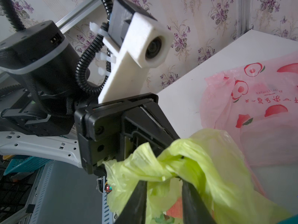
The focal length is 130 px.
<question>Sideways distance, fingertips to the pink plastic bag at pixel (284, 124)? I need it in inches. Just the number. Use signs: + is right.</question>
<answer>+12.3</answer>
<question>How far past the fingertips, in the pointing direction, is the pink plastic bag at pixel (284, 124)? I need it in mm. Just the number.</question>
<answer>215</answer>
